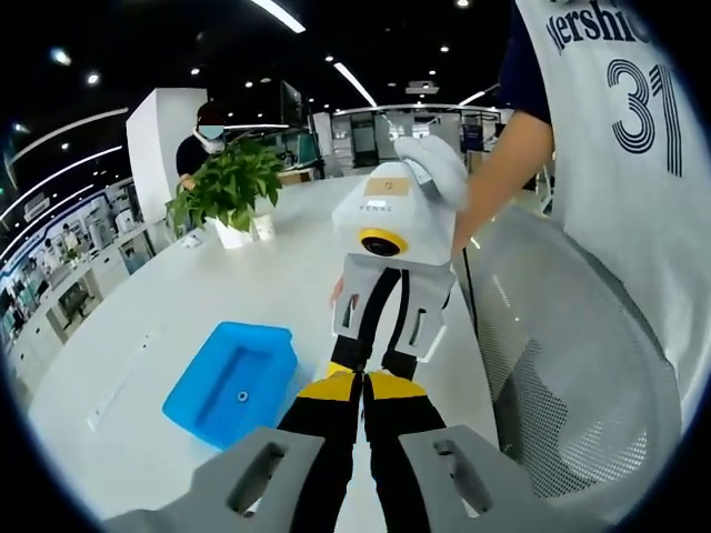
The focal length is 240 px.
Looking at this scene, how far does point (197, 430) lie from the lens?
175 millimetres

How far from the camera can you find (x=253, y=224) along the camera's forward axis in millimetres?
678

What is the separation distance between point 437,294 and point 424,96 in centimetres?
605.7

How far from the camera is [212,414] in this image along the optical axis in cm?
20.4

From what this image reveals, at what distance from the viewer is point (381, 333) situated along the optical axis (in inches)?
12.50

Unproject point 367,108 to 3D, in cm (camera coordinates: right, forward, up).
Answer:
(20.0, 466.3, 381.9)

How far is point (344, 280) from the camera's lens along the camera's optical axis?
18.4cm

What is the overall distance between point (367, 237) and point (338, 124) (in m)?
5.92

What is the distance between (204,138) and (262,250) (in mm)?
1143

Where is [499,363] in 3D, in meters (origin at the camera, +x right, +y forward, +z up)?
(0.177, 0.239, -0.121)

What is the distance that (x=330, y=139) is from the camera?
5.09 m

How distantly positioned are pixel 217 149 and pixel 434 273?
1615 millimetres

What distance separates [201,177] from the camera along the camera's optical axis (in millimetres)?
535

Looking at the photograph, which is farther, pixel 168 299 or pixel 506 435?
pixel 168 299

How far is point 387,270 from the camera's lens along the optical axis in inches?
6.85

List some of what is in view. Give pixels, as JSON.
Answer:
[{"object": "mesh chair", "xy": [567, 379]}]

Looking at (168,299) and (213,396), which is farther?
(168,299)
